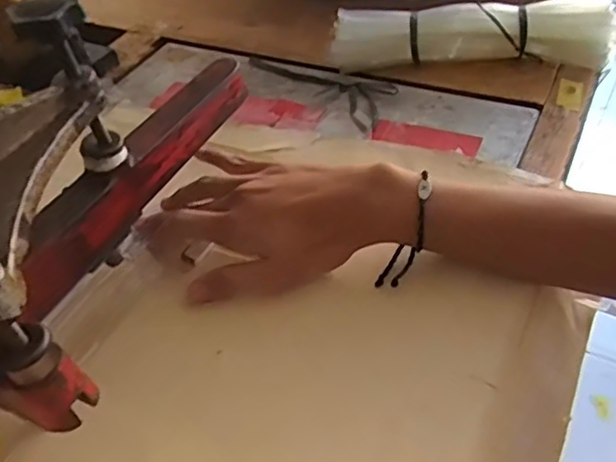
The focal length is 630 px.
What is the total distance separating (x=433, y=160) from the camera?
47.3cm

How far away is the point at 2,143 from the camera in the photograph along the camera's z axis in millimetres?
311

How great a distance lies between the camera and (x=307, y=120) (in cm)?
54.3

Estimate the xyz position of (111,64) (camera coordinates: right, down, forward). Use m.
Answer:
(-0.199, -0.171, 0.653)

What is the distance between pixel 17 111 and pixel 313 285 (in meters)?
0.191

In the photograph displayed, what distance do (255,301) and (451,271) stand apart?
12.6 cm

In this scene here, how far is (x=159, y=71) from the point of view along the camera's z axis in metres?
0.633

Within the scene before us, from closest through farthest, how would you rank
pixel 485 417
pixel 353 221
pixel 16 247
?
pixel 16 247 → pixel 485 417 → pixel 353 221

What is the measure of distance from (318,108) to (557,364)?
0.295 m

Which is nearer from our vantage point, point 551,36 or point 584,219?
point 584,219

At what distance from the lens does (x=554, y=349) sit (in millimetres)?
396

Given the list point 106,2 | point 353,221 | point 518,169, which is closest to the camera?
point 353,221

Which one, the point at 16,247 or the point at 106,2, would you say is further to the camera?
the point at 106,2

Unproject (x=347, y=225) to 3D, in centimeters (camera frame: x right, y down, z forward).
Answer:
(2.5, -0.4, 39.1)

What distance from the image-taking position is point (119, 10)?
75.8 centimetres

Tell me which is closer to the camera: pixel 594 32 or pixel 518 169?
pixel 518 169

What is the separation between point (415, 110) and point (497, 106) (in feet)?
0.231

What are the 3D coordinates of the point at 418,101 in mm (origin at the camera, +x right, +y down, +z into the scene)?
(96, -112, 532)

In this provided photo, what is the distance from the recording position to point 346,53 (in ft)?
1.895

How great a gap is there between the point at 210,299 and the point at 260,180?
85mm

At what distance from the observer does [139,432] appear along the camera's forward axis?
1.202ft

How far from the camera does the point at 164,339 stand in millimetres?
407

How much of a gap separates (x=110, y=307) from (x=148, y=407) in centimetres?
9.5
